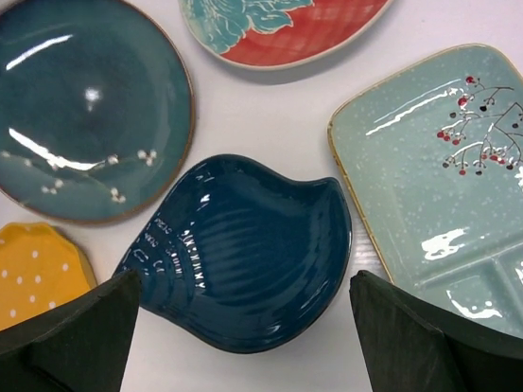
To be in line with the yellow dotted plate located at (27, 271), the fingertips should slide 0.238 metres to the left.
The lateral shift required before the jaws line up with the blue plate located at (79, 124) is 0.172 metres to the left.
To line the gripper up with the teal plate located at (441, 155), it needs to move 0.146 metres to the right.
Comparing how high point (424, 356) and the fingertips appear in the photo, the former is lower.
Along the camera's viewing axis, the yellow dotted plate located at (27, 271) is 0.399 metres out.
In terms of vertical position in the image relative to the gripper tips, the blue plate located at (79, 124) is further up.
